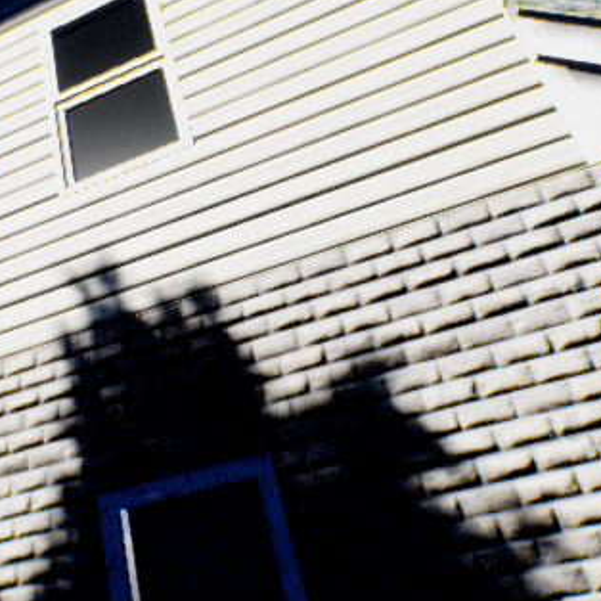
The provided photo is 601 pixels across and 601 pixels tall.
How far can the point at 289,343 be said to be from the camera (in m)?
3.46

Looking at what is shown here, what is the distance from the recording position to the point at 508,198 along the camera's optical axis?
3.37m

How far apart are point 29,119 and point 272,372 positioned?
2.65 m

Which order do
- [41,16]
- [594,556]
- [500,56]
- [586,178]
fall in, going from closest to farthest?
[594,556] < [586,178] < [500,56] < [41,16]

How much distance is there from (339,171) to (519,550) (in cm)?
202

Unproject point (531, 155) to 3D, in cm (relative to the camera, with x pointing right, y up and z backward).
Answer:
(118, 79, -338)

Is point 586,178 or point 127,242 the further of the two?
point 127,242

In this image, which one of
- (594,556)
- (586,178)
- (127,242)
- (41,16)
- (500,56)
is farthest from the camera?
(41,16)

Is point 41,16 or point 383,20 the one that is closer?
point 383,20

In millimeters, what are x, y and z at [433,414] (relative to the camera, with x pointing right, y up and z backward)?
(612, -519, -3247)

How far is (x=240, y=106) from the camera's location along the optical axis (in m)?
3.83

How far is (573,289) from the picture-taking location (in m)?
3.22

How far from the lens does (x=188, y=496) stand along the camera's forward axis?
12.5 feet

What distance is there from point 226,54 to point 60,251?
68.8 inches

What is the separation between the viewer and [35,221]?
4000mm

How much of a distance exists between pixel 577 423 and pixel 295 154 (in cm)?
196

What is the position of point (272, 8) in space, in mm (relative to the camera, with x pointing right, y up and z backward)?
(-183, 1979, -3919)

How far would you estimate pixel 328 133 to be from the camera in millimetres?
3656

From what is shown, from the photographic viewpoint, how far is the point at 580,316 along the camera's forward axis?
3.20 metres

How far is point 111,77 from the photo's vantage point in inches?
162

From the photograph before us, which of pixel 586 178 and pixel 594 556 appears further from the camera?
pixel 586 178

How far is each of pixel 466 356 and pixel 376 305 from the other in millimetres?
492

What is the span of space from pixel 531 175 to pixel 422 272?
0.75m
